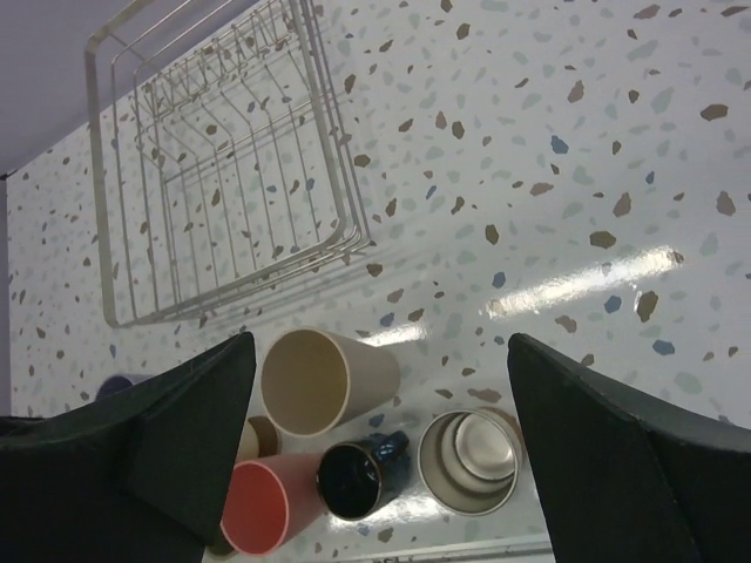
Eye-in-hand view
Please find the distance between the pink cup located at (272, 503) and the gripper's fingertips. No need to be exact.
about 0.37 m
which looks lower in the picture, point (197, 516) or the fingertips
point (197, 516)
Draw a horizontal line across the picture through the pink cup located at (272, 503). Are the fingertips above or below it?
above
